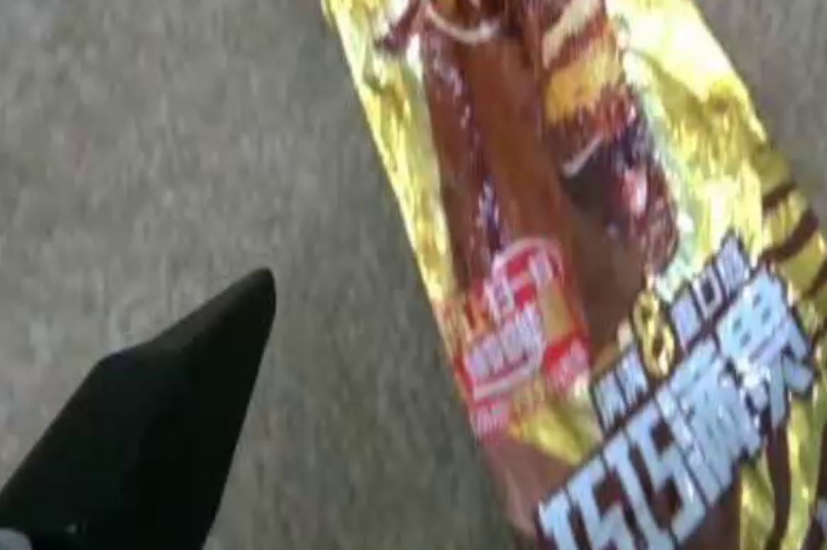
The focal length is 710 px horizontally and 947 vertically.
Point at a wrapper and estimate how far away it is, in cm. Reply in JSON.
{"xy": [726, 506], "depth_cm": 11.2}
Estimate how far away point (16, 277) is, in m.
0.138
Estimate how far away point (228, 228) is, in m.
0.140
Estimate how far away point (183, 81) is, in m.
0.152
